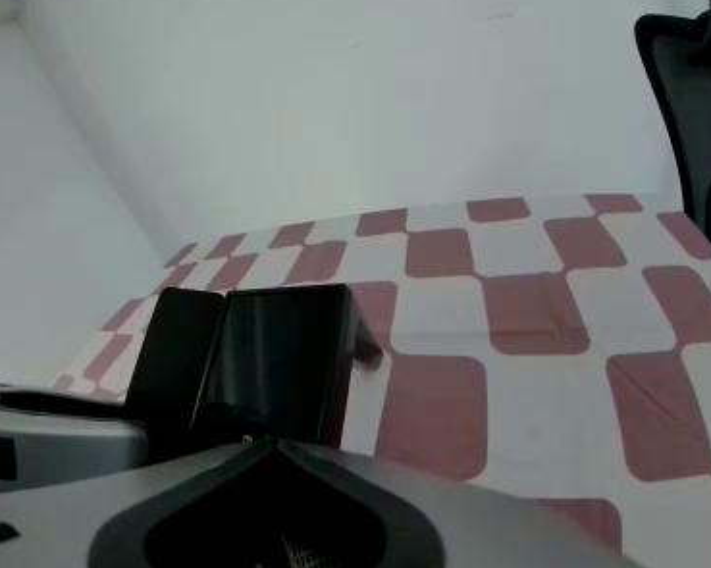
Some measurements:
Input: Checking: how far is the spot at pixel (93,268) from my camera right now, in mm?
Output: 978 mm.
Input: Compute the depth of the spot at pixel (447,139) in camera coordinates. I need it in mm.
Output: 819 mm.
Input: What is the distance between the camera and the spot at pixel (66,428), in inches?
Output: 3 in.
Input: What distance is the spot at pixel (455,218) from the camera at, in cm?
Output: 35 cm.
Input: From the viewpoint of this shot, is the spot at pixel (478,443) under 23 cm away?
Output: Yes.
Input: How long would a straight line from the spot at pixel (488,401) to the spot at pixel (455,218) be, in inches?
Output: 9 in.
